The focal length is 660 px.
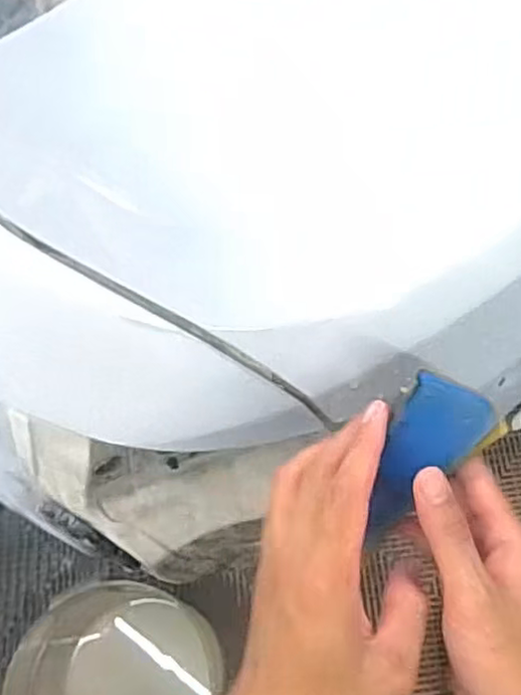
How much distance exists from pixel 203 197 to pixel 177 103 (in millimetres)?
71

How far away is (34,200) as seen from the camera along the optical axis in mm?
417

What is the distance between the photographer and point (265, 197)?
416mm

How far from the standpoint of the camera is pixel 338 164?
1.382 ft

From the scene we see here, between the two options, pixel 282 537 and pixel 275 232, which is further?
pixel 275 232

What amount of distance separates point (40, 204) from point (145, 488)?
0.890 ft

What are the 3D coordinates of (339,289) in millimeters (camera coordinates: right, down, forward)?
(50, -36, 406)

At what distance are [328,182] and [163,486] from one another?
1.043ft

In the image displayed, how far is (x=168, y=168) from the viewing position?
420 millimetres

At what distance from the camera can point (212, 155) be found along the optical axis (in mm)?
424

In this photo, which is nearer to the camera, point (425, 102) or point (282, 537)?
point (282, 537)

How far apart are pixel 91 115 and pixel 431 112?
0.731 feet

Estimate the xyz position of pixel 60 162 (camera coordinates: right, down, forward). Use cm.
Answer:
(-12.0, -11.3, 42.0)

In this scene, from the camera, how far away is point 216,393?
0.415m

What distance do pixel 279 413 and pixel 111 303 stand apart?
0.123 metres

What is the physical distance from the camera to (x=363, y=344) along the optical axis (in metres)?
0.407

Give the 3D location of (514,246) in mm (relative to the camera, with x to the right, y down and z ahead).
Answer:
(165, -65, 410)

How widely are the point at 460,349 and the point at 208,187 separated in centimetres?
19.1

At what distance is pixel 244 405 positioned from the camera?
41.6 centimetres

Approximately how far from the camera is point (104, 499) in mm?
569
